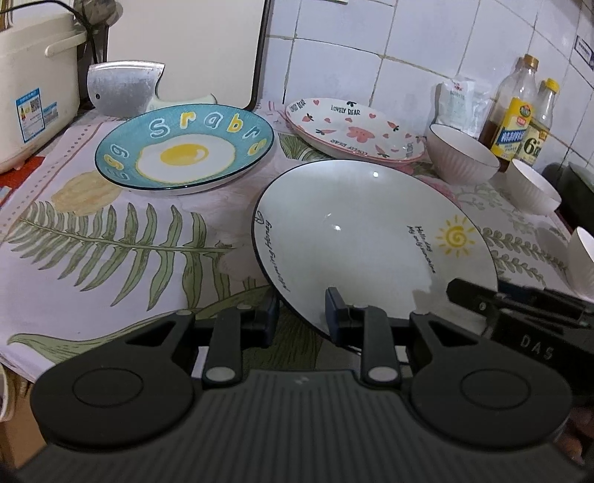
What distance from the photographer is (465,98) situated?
387 mm

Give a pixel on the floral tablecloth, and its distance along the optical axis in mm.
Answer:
(111,242), 188 mm

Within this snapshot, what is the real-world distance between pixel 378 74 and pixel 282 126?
19.7 cm

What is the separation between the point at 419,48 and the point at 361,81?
0.409ft

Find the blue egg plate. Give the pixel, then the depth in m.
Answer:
(186, 149), 0.292 m

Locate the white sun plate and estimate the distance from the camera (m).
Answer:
(371, 238), 0.232 m

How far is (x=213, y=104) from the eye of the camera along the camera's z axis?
33.6 centimetres

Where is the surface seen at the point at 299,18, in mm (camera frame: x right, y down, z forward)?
(1, -328, 340)

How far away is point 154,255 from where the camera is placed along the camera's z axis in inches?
7.43

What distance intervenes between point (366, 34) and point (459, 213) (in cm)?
32.6

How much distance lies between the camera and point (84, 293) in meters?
0.151

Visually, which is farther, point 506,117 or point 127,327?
point 506,117

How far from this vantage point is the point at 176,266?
186mm

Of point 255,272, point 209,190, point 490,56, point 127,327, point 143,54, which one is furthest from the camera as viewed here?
point 490,56

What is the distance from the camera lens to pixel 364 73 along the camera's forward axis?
1.326 ft

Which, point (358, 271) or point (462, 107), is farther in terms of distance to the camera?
point (462, 107)

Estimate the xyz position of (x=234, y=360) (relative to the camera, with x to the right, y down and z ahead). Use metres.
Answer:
(-0.017, 0.035, 0.067)

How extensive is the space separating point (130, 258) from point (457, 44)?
0.559 m

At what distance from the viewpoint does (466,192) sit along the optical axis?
34.5cm

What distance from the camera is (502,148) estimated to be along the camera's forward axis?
1.368 feet
